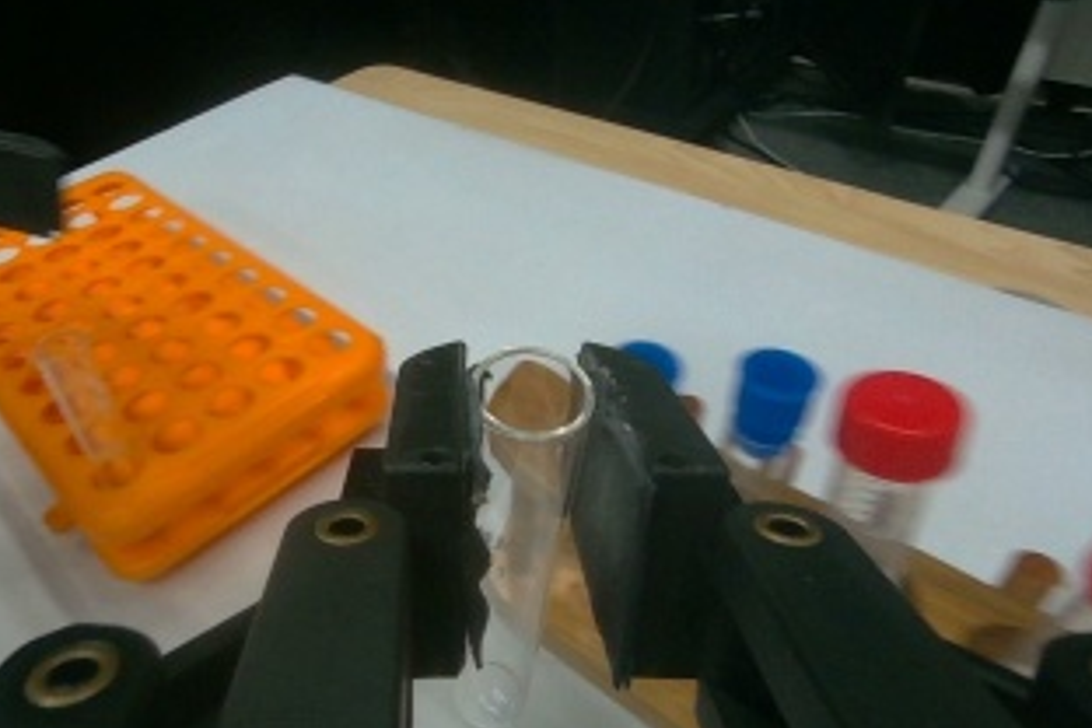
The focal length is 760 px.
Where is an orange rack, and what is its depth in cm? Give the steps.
Location: (162, 386)
Opposite edges: (15, 432), (257, 259)
Apparent span = √((257 − 15)² + (432 − 259)²) = 297 px
True span ≈ 12.2 cm
Depth = focal length × true span / apparent span = 760 × 12.2 / 297 = 31.2 cm
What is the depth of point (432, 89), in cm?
65.1
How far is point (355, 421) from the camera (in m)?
0.302
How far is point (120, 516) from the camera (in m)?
0.241
